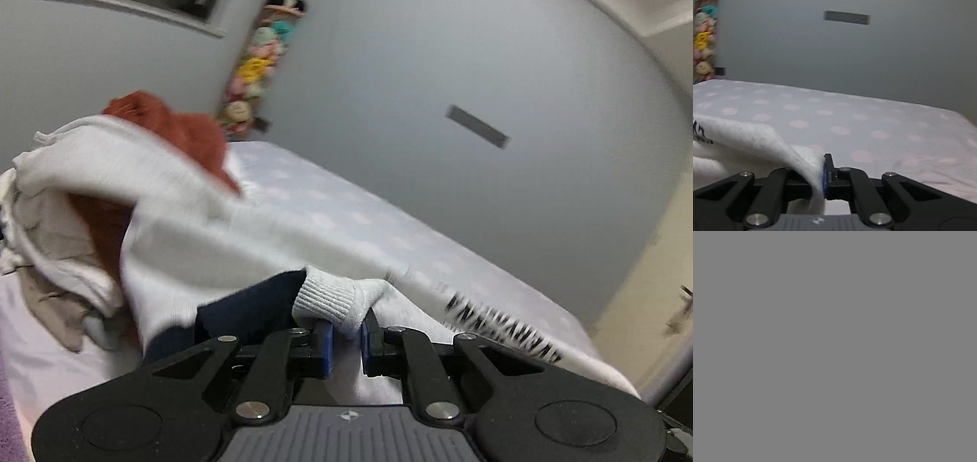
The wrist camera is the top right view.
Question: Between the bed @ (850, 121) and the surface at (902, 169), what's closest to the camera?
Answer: The surface at (902, 169)

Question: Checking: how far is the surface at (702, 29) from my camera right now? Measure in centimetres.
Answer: 163.5 centimetres

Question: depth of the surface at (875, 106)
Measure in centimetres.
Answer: 104.9 centimetres

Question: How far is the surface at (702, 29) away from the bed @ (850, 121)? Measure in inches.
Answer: 71.8 inches

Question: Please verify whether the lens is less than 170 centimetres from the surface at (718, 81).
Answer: Yes

